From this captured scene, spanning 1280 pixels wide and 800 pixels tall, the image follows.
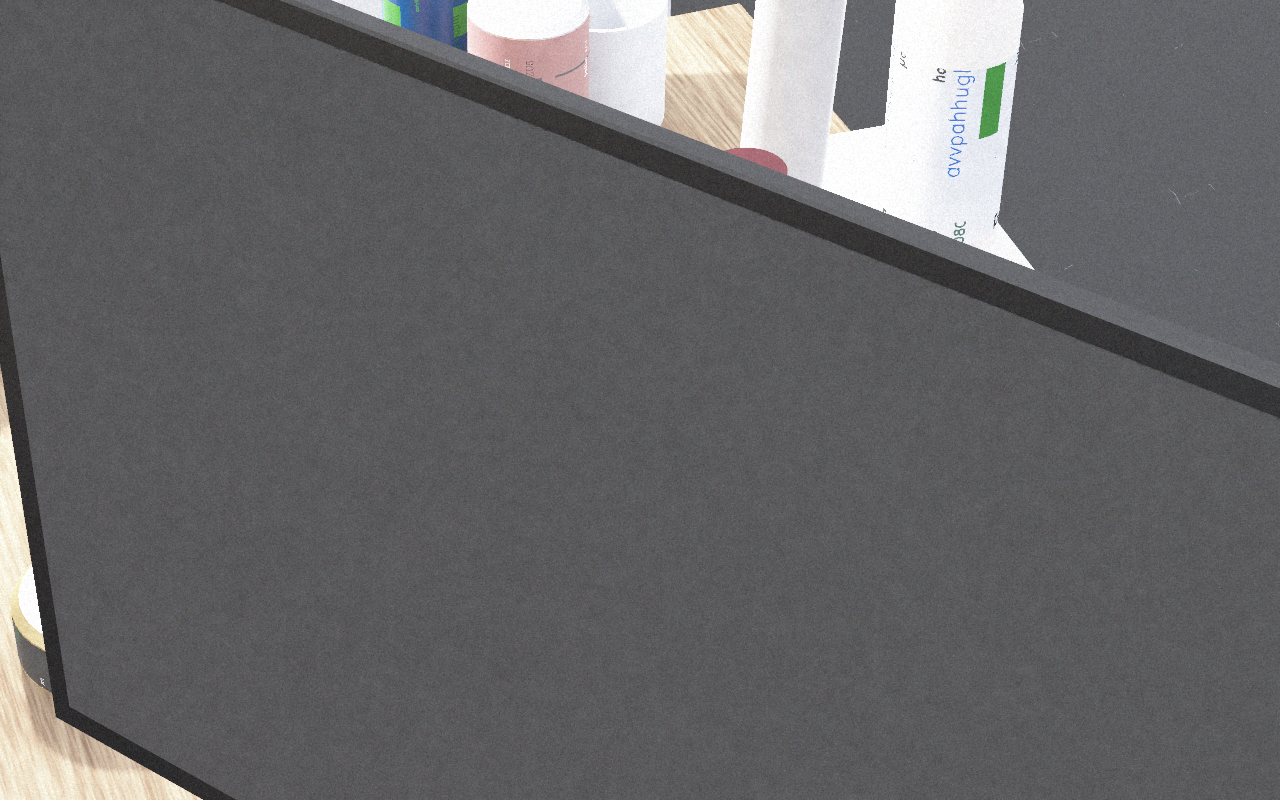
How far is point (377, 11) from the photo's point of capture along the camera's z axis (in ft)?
5.79

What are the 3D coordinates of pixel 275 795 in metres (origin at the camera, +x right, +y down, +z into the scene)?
(-0.127, 0.138, 0.952)

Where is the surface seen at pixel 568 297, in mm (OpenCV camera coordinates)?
(-19, -28, 733)

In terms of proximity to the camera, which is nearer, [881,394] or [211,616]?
[881,394]

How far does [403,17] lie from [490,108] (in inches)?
31.37

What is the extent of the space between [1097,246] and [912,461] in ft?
7.78

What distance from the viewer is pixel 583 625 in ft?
2.63

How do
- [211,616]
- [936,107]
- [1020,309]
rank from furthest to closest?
1. [936,107]
2. [211,616]
3. [1020,309]

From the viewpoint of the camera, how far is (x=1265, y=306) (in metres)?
2.93

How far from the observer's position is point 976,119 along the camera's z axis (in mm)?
1428

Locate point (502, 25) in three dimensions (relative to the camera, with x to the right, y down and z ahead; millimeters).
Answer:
(-73, -198, 1441)

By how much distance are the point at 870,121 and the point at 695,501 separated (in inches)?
98.36

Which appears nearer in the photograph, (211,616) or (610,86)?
(211,616)

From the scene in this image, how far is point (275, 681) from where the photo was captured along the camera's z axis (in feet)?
3.00

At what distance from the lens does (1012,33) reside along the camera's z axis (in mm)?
1408

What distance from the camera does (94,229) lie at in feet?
2.76

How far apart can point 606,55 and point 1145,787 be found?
35.35 inches

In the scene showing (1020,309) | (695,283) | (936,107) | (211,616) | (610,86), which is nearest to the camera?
(1020,309)

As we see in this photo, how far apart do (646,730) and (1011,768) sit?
0.13m

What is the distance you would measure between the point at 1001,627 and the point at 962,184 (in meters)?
0.77

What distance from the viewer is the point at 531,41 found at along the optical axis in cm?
143.9

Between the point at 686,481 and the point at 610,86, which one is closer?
the point at 686,481

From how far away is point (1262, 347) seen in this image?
9.421 feet
